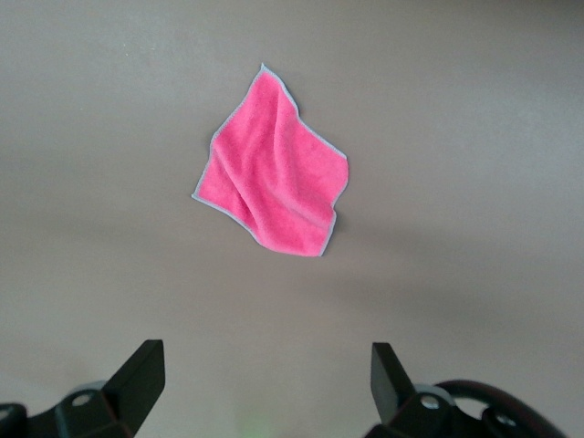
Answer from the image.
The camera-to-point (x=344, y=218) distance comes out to 547 mm.
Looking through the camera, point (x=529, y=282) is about 558 mm away.
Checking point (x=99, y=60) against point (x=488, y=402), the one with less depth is point (x=488, y=402).
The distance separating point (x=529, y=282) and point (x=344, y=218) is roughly 315 mm.
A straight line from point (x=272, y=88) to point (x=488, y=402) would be 459 mm long.
